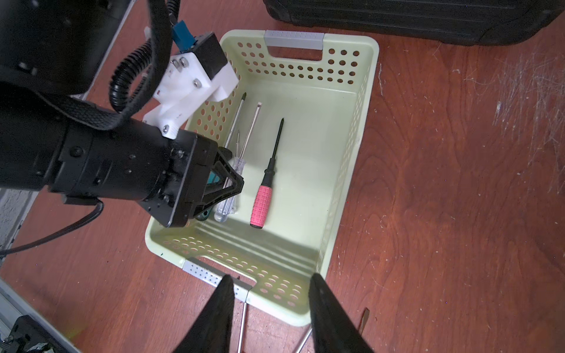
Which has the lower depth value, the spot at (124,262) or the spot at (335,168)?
The spot at (335,168)
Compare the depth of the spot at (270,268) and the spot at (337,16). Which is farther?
The spot at (337,16)
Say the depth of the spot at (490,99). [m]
0.259 m
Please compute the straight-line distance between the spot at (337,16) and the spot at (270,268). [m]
0.362 m
